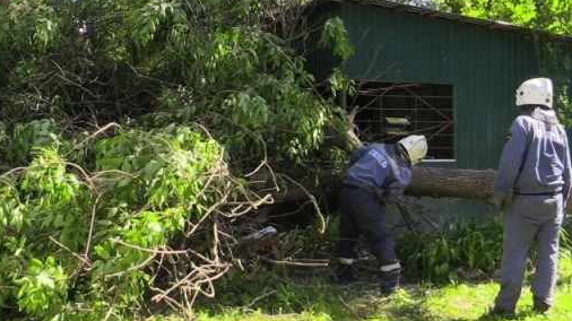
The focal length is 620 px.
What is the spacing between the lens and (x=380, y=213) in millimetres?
5817

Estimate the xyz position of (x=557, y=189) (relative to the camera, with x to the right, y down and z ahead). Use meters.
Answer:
(2.11, 0.22, 5.01)

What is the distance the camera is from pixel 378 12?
8342 millimetres

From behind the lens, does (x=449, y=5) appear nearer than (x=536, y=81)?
No

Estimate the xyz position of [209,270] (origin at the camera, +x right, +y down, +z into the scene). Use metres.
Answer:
(-0.59, 0.85, 4.76)

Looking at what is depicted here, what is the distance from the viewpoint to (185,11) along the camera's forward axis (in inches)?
256

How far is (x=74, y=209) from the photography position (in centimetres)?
432

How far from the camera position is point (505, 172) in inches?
195

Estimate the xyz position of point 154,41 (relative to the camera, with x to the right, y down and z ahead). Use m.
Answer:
(-1.40, -1.27, 6.50)

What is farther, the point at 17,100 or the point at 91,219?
the point at 17,100

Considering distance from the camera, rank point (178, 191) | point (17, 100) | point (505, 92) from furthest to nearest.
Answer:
point (505, 92) → point (17, 100) → point (178, 191)

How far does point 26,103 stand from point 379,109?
4715 millimetres

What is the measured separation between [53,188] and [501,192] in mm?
3370

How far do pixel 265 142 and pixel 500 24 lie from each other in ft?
14.9

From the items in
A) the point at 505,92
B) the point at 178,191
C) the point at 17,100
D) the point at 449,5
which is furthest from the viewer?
the point at 449,5

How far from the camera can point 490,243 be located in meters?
6.55

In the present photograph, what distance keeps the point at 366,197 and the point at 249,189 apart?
1.14 m

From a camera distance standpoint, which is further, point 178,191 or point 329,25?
point 329,25

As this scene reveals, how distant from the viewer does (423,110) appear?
919 cm

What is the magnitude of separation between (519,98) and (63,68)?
4.49 meters

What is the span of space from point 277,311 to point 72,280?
1769 mm

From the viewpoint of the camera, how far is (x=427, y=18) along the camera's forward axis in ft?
28.5

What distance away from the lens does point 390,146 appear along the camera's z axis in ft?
20.8
